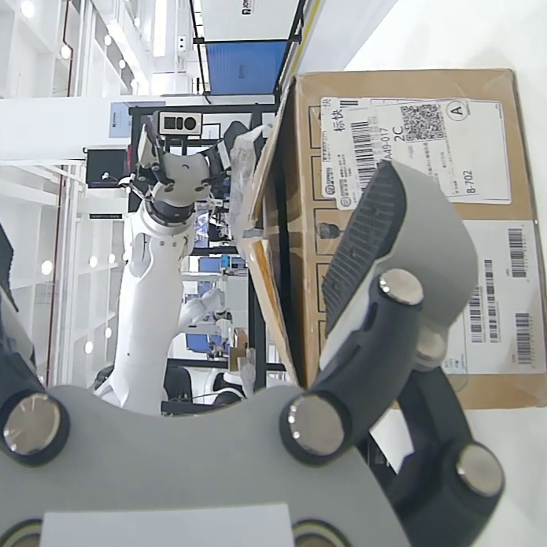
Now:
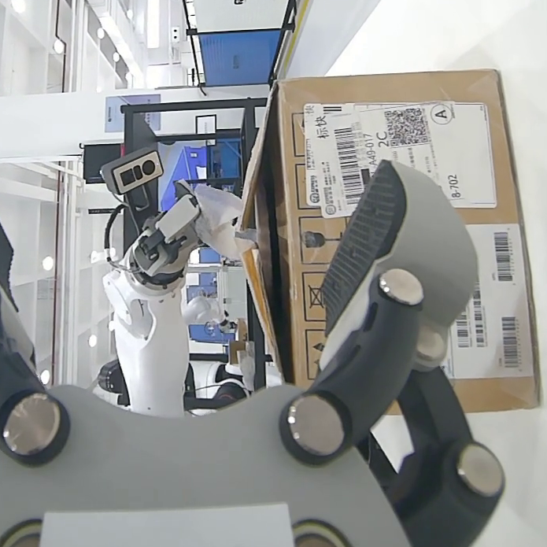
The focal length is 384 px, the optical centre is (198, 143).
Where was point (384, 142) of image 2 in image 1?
[400, 137]
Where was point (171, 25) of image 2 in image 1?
[177, 34]
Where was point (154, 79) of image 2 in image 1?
[159, 87]
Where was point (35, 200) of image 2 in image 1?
[36, 203]
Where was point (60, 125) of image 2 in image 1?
[64, 129]
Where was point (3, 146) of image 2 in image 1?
[7, 148]
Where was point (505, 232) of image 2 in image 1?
[519, 228]
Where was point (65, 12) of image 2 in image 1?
[73, 19]
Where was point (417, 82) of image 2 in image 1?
[433, 79]
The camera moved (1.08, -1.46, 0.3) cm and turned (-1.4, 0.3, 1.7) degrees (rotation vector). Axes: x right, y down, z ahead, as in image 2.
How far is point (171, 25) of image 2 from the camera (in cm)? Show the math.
Match in image 1: (177, 34)
Lens distortion: small
Without the rotation = (177, 34) rotated by (1.4, -0.3, -1.7) degrees = (171, 24)
Shift in y = 24 - 25 = -1 px, too small to triangulate
Depth by eye: about 584.8 cm
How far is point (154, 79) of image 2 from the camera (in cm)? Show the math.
Match in image 1: (159, 87)
Lens distortion: small
Without the rotation = (159, 87) rotated by (1.4, -0.3, -1.7) degrees = (155, 79)
Shift in x = 155 - 154 = 1 px, too small to triangulate
Depth by eye: about 582.7 cm
